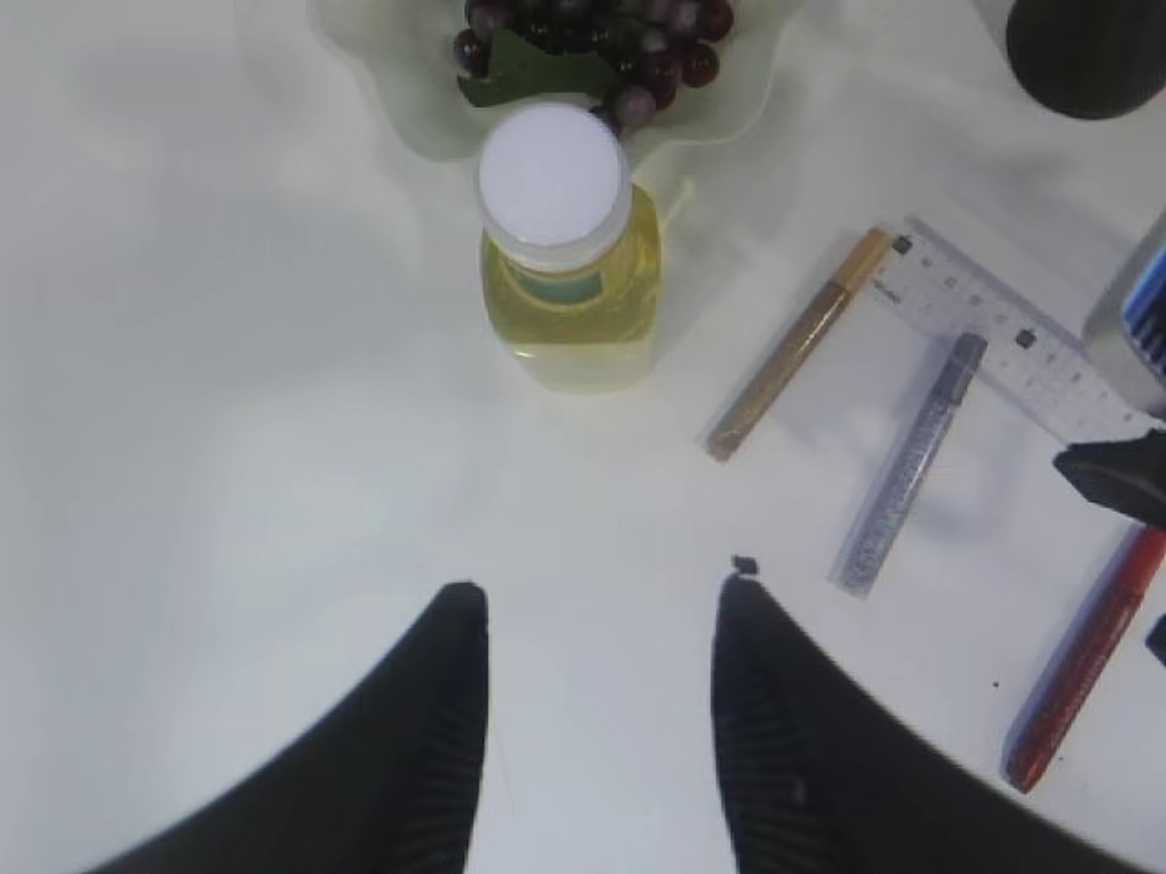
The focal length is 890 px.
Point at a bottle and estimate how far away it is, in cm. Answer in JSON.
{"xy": [572, 232], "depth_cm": 22.7}
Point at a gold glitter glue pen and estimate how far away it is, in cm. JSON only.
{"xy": [831, 301], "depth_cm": 41.6}
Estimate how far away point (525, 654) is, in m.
0.412
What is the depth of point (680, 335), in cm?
42.5
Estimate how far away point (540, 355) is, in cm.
33.4
